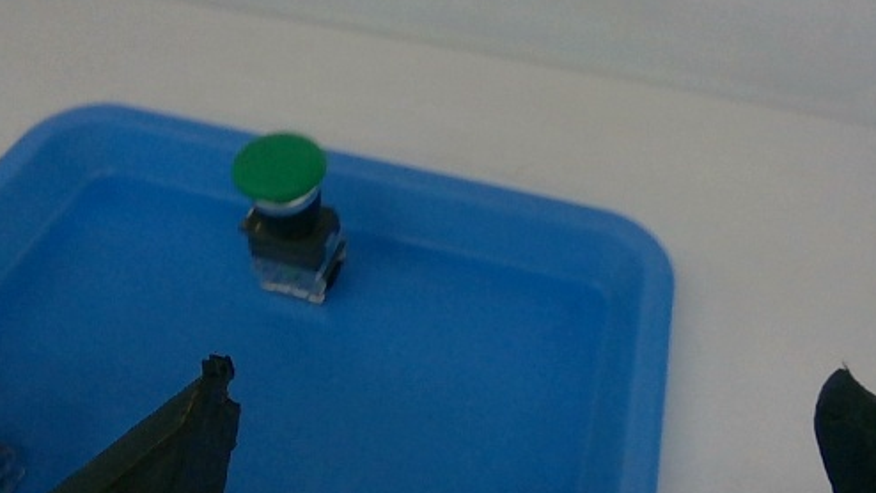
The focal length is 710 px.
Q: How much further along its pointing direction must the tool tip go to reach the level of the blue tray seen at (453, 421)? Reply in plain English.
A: Along the gripper's pointing direction, the blue tray seen at (453, 421) lies ahead of the fingertips by 14.0cm.
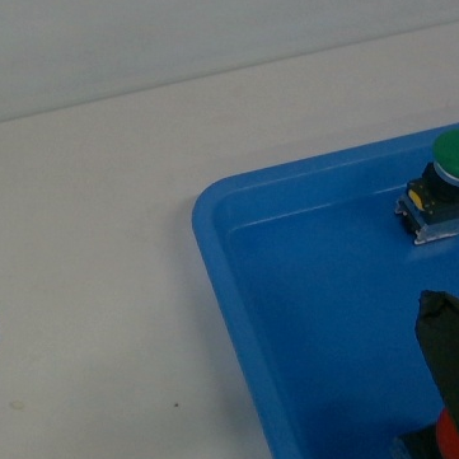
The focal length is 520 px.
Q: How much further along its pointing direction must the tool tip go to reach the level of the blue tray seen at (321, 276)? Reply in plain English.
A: Along the gripper's pointing direction, the blue tray seen at (321, 276) lies ahead of the fingertips by 18.7cm.
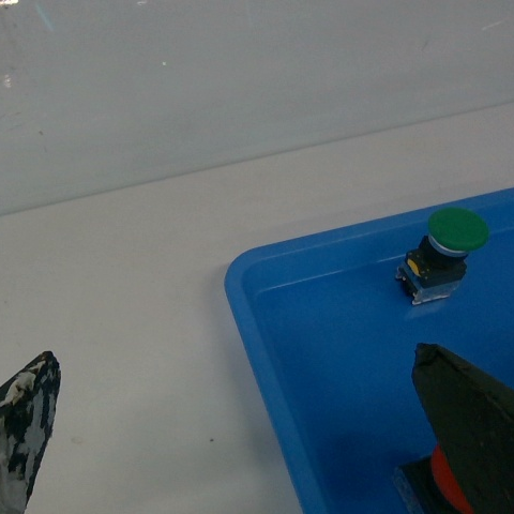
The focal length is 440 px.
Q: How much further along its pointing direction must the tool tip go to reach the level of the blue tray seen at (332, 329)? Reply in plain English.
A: Along the gripper's pointing direction, the blue tray seen at (332, 329) lies ahead of the fingertips by 18.9cm.
